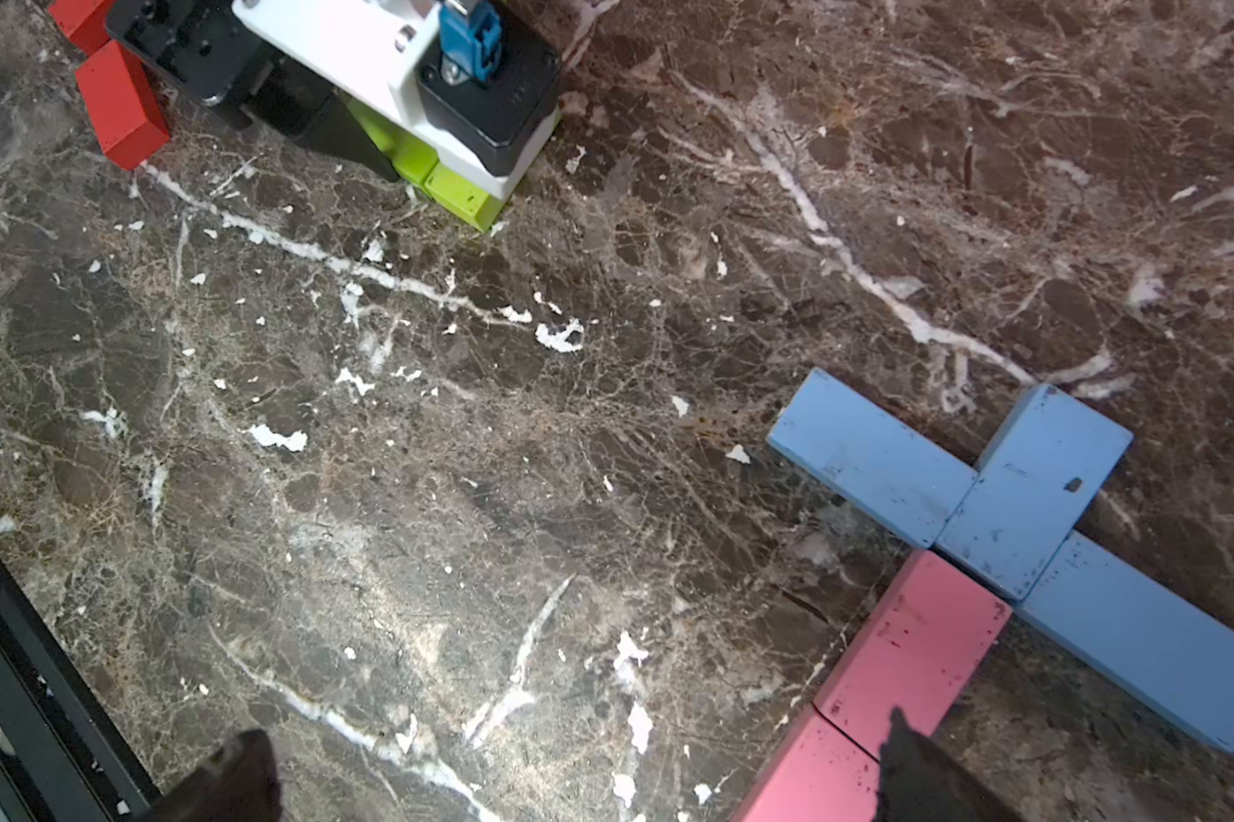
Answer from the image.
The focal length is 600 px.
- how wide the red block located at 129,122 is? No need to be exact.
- 4 centimeters.
